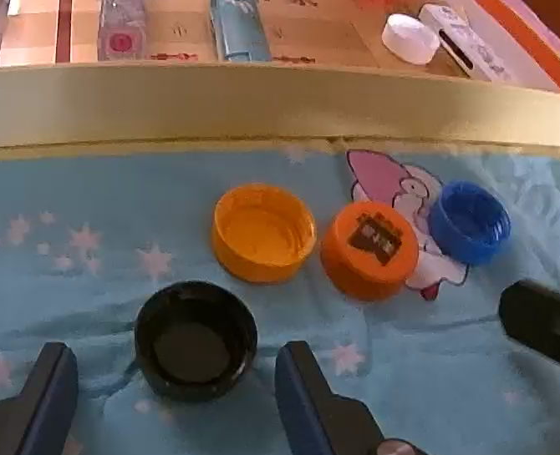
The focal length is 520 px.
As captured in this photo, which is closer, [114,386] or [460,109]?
[114,386]

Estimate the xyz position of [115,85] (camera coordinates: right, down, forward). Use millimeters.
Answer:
(-51, -45, 151)

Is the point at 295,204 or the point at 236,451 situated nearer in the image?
the point at 236,451

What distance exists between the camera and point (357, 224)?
0.157 metres

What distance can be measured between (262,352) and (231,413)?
0.019 meters

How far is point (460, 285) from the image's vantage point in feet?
0.550

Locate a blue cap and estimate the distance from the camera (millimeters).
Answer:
(470, 222), 181 millimeters

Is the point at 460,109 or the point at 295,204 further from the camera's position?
the point at 460,109

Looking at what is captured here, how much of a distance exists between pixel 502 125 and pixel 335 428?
0.603 ft

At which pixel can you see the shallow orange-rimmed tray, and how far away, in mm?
(252, 119), 179 mm

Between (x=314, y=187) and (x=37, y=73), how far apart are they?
100mm

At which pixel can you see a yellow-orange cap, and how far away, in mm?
(262, 231), 154 mm

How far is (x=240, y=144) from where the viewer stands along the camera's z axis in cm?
18.4

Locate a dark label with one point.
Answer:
(372,244)

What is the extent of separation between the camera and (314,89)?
17.7 cm

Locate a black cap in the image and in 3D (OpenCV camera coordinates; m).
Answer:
(196, 343), at (-0.021, 0.030, 0.128)

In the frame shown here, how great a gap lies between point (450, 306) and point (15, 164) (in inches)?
5.93

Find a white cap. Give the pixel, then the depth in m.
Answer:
(409,37), 0.249 m

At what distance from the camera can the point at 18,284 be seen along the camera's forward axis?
0.126 metres

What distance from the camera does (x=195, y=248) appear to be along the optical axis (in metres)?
0.151

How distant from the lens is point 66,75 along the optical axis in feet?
0.466

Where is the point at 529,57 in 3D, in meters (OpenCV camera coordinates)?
(0.156, -0.100, 0.274)

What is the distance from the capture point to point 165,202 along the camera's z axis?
159 mm
